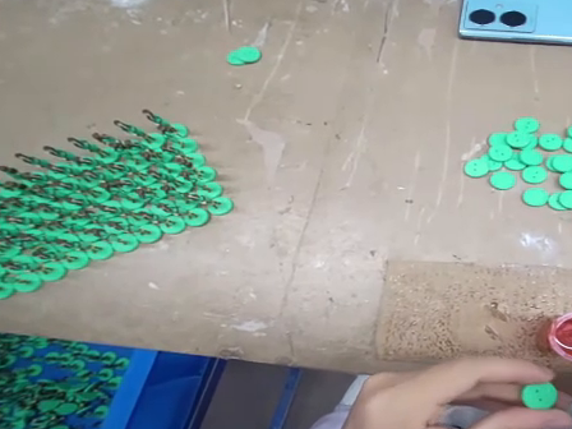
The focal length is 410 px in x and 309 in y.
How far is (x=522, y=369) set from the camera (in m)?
0.150

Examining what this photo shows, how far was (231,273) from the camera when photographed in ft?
1.019

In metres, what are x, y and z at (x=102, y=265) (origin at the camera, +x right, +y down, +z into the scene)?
(-0.120, 0.051, 0.349)

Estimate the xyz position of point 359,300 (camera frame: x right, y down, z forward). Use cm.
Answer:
(4.7, 7.6, 27.1)

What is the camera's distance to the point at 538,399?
0.498ft

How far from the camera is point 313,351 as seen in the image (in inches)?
10.65

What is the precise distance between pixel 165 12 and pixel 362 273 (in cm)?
33.2

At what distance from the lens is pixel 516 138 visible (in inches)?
10.54

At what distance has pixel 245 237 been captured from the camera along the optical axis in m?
0.316

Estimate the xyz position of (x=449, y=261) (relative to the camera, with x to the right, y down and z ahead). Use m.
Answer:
(0.105, 0.041, 0.254)

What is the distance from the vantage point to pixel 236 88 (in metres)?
0.366

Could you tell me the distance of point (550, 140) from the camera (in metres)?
0.258

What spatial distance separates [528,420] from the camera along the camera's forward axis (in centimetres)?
14.6
